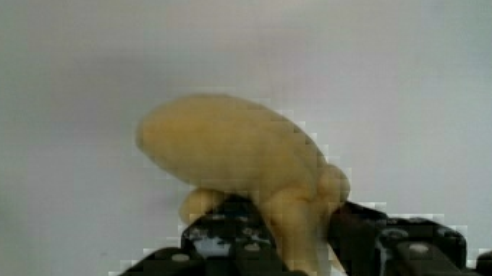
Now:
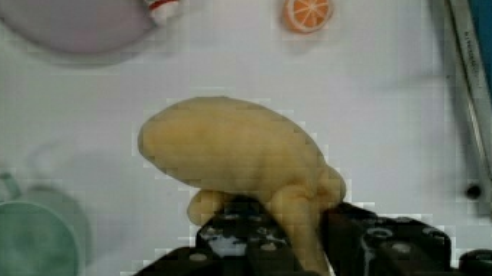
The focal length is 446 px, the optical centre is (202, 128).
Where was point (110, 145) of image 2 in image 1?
[31, 174]
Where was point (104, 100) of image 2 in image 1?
[25, 78]
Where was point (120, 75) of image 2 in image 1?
[62, 28]
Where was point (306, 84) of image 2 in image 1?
[457, 53]
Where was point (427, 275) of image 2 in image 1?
on the gripper
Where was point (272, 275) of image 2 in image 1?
on the gripper
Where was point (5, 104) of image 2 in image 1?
out of view
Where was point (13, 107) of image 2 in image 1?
out of view
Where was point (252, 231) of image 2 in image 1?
on the gripper
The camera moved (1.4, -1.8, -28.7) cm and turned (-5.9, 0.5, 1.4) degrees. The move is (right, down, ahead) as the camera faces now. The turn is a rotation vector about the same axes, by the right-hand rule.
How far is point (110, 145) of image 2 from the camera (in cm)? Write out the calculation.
Match in image 1: (31, 174)
Lens distortion: small
With the camera's turn undone = (31, 174) rotated by (5.9, -0.5, -1.4) degrees = (28, 132)
Shift in x = 28 - 110 = -82 px
Pixels from centre = 28 - 202 = -174 px
Depth = (focal length × move right - pixels from centre × move ahead) / shift = (446 × 1.4 - (-174) × (-28.7)) / (-82) = (624.4 - 4993.8) / (-82) = -4369.4 / (-82) = 53.3 cm
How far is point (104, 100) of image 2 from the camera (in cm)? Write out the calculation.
Match in image 1: (25, 78)
Lens distortion: small
With the camera's turn undone = (25, 78) rotated by (5.9, -0.5, -1.4) degrees = (16, 35)
Shift in x = 16 - 104 = -88 px
Pixels from centre = 16 - 202 = -186 px
Depth = (focal length × move right - pixels from centre × move ahead) / shift = (446 × 1.4 - (-186) × (-28.7)) / (-88) = (624.4 - 5338.2) / (-88) = -4713.8 / (-88) = 53.6 cm
